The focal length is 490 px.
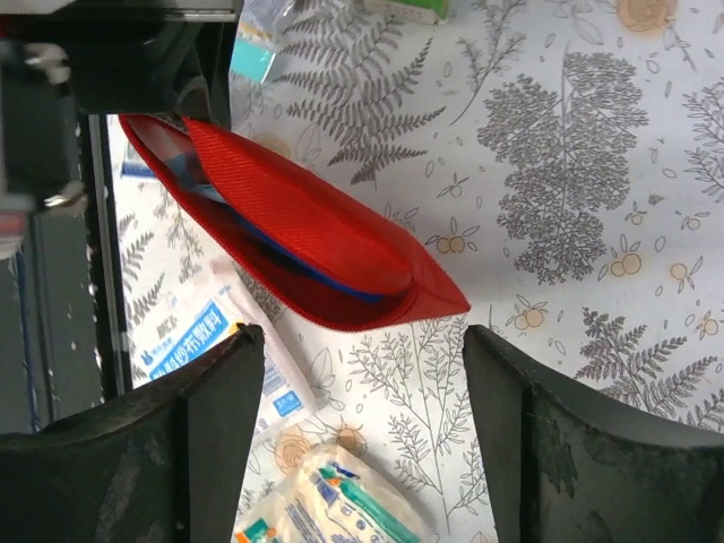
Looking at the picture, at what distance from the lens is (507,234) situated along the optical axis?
0.28 meters

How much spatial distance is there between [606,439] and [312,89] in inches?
11.42

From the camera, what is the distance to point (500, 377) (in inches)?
4.27

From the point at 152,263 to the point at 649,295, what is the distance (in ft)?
1.02

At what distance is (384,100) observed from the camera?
0.987 ft

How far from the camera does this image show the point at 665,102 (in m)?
0.27

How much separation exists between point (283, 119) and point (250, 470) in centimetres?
22.9

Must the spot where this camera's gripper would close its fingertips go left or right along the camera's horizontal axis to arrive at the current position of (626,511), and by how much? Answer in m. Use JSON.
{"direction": "right", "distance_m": 0.031}

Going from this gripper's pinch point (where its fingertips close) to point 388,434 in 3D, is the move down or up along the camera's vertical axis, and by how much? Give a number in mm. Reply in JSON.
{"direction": "down", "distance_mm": 80}

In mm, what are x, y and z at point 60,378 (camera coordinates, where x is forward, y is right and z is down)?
(352, -218, 77)

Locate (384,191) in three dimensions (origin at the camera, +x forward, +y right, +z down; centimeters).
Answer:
(30.0, 1.3, -4.9)

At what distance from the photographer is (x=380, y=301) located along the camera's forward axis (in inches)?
7.08

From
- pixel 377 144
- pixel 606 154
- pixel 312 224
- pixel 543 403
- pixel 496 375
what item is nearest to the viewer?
pixel 543 403

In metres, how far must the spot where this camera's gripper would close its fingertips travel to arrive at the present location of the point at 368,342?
0.15

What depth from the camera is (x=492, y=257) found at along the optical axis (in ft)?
0.94

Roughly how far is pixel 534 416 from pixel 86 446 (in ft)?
0.23

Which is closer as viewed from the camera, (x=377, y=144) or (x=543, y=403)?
(x=543, y=403)

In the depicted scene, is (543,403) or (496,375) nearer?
(543,403)

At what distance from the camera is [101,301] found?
0.35 metres

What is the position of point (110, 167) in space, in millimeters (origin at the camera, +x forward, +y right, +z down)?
(346, -178, -73)

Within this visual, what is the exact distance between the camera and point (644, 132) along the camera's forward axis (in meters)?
0.27

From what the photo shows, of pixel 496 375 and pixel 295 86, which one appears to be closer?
pixel 496 375

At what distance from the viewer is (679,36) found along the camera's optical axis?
0.26m

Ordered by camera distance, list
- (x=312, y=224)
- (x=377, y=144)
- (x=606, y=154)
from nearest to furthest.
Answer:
(x=312, y=224)
(x=606, y=154)
(x=377, y=144)

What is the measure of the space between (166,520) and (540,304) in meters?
0.24

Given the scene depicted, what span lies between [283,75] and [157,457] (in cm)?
28.7

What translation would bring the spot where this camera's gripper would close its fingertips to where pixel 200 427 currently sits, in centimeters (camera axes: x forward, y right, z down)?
(-5.5, -3.2, 1.0)
